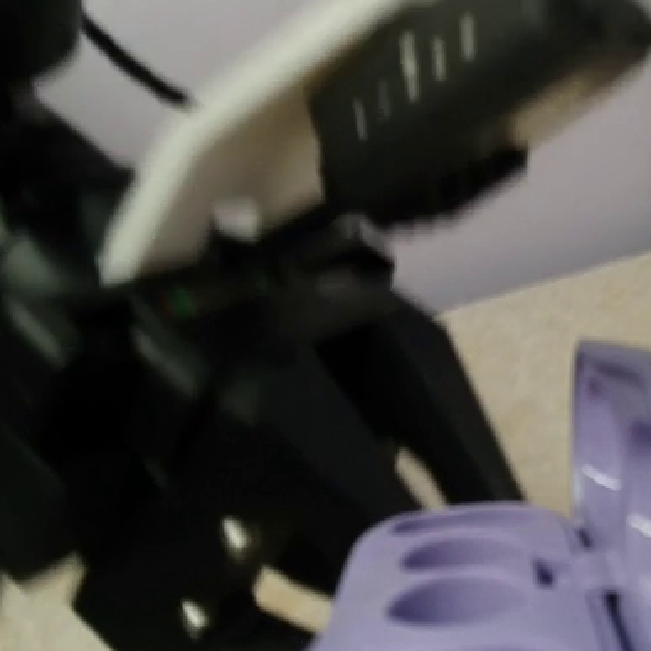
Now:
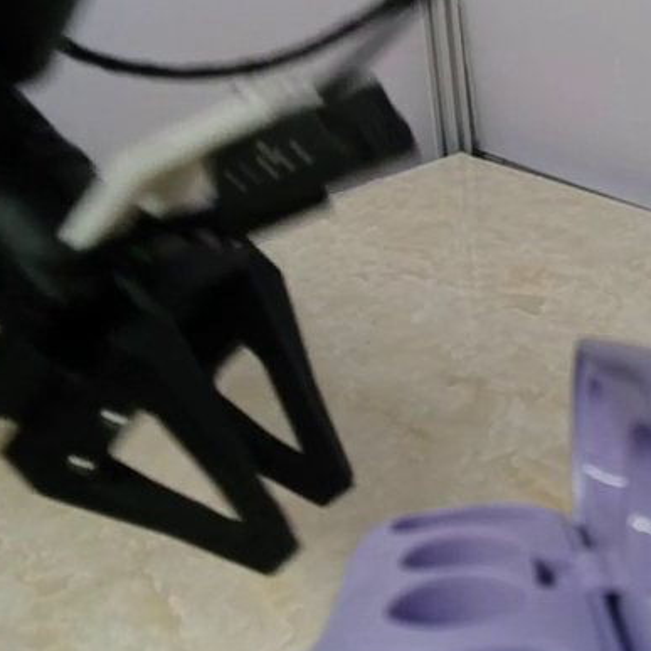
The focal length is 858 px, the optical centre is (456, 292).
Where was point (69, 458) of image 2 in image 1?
moved
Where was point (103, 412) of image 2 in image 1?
moved
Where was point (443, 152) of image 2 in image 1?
out of view
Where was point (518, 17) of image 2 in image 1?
out of view
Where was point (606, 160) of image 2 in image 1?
out of view
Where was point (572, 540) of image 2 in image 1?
on the gripper
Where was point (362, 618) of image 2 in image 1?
on the gripper
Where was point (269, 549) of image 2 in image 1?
out of view
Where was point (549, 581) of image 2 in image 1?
on the gripper
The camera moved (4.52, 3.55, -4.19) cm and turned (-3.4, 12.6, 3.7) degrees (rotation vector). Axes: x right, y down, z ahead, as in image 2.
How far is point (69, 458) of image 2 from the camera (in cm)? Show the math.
In image 1: it moved, so can't triangulate
Depth by eye ≈ 22.8 cm
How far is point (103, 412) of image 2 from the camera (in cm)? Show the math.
In image 1: it moved, so can't triangulate
Depth by eye ≈ 22.2 cm
